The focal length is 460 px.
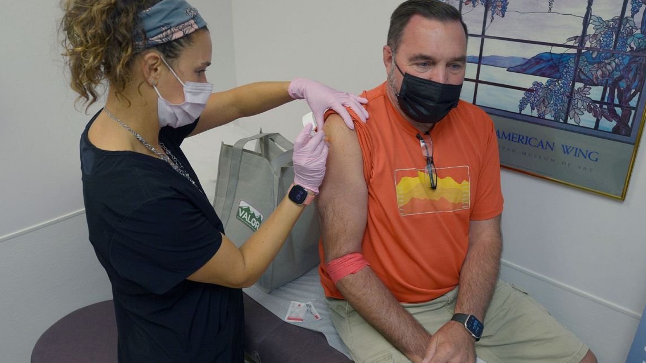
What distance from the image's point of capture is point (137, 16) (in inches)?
39.2

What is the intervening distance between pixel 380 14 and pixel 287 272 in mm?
1160

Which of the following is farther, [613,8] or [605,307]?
[605,307]

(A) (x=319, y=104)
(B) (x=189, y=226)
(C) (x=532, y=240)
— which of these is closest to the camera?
(B) (x=189, y=226)

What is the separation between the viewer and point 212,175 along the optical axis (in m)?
2.28

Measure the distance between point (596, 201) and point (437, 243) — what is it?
25.1 inches

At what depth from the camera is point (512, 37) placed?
1.63 m

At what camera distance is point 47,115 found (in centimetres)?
187

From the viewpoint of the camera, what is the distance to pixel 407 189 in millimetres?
1435

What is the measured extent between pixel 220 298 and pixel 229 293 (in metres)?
0.05

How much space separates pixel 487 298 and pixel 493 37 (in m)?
0.94

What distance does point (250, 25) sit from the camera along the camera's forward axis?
2553 millimetres

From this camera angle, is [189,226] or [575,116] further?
[575,116]

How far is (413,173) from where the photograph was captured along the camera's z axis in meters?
1.44

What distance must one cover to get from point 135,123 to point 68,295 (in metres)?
1.40

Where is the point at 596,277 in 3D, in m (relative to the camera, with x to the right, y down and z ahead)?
(1.03, 0.36, 1.71)

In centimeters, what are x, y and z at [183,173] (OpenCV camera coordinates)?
(-38, -2, 124)

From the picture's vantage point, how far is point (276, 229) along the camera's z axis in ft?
3.95

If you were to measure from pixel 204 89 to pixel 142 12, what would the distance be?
0.22 m

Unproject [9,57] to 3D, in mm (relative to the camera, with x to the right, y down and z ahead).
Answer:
(-1166, -461, 1719)

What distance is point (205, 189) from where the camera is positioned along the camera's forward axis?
86.1 inches

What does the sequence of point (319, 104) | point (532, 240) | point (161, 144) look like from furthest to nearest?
point (532, 240)
point (319, 104)
point (161, 144)
